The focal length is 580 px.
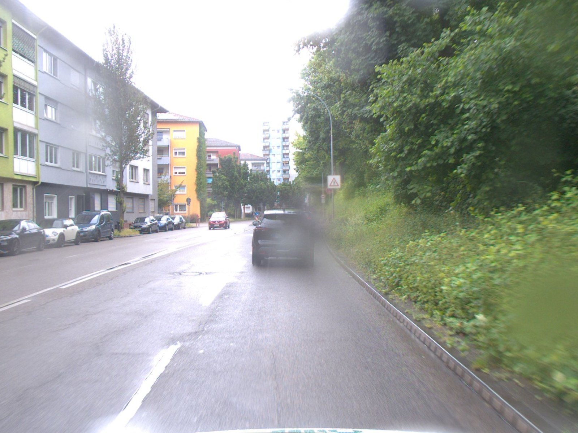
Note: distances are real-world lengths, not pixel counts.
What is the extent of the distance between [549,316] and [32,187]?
36544 millimetres

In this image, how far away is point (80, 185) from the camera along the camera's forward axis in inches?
1731

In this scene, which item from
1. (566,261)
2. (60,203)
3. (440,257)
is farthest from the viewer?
(60,203)

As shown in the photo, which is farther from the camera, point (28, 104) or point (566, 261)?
point (28, 104)

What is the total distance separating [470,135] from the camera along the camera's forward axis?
10.1 meters

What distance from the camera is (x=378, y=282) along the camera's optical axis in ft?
39.3

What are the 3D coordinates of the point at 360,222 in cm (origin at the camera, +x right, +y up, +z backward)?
(295, -24, -2403)

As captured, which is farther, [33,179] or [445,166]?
[33,179]

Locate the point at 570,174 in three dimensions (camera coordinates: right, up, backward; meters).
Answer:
(4.26, 0.60, -8.83)

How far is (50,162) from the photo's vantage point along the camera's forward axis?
38954mm

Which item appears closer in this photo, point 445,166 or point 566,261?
point 566,261

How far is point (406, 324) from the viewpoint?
7.99 metres

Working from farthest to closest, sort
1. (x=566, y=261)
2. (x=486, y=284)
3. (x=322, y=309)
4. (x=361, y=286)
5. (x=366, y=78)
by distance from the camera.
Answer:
(x=366, y=78) > (x=361, y=286) > (x=322, y=309) > (x=486, y=284) > (x=566, y=261)

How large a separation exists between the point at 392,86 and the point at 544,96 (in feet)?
10.5

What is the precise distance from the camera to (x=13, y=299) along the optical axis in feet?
32.9

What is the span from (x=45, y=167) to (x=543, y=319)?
124 ft

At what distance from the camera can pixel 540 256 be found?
5919mm

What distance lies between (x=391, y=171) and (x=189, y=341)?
6389 mm

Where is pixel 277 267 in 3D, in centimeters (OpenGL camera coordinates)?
(-32, -134, -1613)

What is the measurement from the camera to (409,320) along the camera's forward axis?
816cm

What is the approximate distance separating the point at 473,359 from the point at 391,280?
213 inches

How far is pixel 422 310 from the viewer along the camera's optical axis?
27.3 ft

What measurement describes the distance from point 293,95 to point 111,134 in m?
13.4
